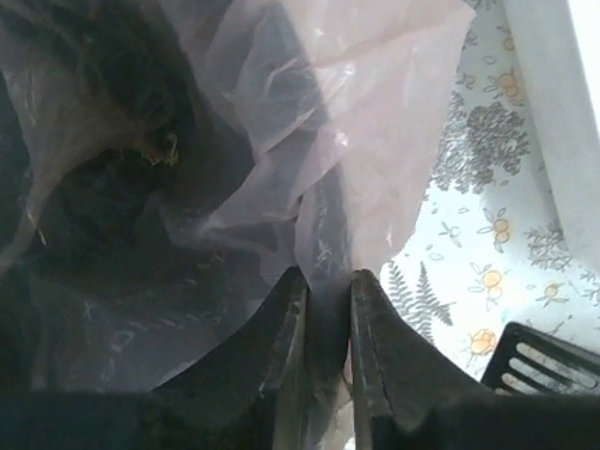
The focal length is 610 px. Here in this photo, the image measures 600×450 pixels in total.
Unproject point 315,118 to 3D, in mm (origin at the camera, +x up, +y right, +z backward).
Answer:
(24, 4, -133)

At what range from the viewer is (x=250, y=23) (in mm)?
137

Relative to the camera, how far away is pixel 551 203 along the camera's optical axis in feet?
1.292

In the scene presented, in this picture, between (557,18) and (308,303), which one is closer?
(308,303)

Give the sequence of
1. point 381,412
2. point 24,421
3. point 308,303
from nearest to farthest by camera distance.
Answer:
point 24,421 → point 381,412 → point 308,303

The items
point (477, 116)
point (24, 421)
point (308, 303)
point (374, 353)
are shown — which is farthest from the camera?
point (477, 116)

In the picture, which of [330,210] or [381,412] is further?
[330,210]

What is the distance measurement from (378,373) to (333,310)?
54mm

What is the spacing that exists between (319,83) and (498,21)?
293 millimetres

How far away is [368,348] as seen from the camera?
94 mm

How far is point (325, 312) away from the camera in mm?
137

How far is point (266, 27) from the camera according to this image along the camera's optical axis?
0.134 metres

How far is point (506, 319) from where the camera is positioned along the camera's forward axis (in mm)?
405

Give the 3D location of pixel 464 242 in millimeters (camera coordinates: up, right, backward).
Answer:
(-12, 110, -398)

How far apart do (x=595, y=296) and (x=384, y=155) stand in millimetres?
321

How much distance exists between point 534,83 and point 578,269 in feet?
0.457

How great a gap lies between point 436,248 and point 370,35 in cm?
27.5

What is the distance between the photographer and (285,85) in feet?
0.443

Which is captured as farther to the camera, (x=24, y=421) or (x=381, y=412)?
(x=381, y=412)

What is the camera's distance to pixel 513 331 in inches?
15.79

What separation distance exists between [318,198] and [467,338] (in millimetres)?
304

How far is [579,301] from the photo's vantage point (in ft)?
1.325

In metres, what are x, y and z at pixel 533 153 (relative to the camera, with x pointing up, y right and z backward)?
(0.047, 0.155, -0.389)
